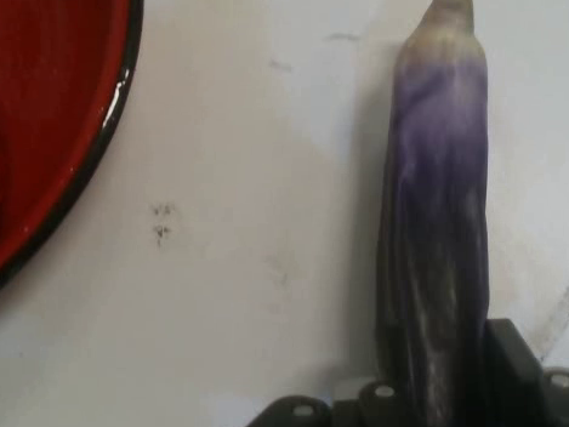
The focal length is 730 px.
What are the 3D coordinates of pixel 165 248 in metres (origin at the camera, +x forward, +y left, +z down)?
(0.242, 0.039, 0.011)

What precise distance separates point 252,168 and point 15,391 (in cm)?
10.3

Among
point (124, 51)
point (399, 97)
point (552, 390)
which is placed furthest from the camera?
point (124, 51)

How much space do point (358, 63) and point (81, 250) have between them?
0.372ft

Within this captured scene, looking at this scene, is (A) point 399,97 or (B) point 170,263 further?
(B) point 170,263

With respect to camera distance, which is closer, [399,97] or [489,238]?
[399,97]

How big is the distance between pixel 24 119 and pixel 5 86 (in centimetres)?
1.4

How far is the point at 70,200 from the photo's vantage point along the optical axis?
0.21 m

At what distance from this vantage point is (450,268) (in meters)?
0.18

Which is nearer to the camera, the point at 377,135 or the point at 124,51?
the point at 124,51

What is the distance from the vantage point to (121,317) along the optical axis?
23.7cm

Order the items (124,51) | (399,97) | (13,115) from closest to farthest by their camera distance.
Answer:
1. (399,97)
2. (124,51)
3. (13,115)

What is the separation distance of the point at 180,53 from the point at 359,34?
0.06 meters

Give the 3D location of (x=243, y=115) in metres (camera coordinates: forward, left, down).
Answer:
(0.254, 0.014, -0.034)

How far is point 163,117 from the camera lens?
0.25m

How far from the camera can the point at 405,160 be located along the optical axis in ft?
0.62

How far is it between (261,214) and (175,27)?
0.244ft

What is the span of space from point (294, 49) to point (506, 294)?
0.11 meters

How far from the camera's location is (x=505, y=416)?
0.15 metres

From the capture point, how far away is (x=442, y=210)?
0.600ft

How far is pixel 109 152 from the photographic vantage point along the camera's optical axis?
25.1 cm

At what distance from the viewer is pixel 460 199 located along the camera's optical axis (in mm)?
184

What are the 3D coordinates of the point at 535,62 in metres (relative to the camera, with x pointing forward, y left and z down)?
(0.260, -0.089, -0.053)
